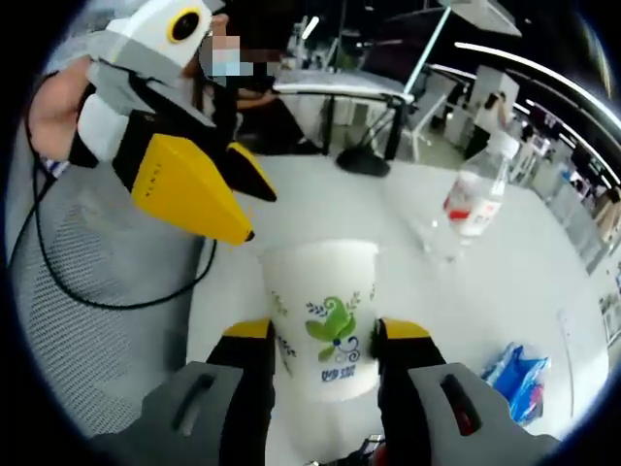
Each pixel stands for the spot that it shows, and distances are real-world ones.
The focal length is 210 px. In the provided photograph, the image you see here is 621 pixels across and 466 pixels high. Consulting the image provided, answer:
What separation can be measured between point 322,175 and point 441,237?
0.694 ft

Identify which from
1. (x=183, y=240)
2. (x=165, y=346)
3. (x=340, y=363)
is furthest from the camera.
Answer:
(x=183, y=240)

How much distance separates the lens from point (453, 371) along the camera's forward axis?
0.046 m

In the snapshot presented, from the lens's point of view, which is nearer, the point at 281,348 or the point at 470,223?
the point at 281,348

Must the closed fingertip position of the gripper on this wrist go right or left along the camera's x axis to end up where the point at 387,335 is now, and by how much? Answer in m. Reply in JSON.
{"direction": "right", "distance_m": 0.019}

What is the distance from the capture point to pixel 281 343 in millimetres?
87

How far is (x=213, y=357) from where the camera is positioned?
6.2 centimetres

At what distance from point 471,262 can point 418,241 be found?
92 mm

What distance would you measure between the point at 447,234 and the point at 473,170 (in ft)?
0.259

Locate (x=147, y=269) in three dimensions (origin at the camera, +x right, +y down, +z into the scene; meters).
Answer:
(-0.211, 0.051, 0.180)

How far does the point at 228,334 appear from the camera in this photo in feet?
0.262

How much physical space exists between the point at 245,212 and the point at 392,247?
0.630 ft

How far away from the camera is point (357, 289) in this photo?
3.52 inches

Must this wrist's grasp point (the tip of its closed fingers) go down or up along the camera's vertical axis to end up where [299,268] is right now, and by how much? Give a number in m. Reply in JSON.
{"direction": "up", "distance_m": 0.039}

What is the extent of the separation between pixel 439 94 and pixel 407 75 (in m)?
1.060

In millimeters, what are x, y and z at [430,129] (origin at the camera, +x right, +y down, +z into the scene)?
(2266, -2029, 3463)

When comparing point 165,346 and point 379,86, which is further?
point 379,86

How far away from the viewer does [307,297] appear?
0.081 m

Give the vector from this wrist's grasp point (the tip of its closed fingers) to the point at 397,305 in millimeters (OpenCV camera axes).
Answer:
(66, 23, 60)

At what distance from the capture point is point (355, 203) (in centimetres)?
29.3

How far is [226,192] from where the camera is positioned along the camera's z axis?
0.066 m

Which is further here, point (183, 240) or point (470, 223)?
point (183, 240)

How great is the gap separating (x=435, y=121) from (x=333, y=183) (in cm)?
441.8

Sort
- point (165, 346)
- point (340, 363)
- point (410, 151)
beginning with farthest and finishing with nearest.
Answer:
point (410, 151)
point (165, 346)
point (340, 363)

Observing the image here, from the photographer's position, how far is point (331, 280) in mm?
84

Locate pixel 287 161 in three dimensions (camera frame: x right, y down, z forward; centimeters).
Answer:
(-6.0, -12.1, 35.8)

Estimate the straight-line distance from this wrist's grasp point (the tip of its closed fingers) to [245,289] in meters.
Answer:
0.101
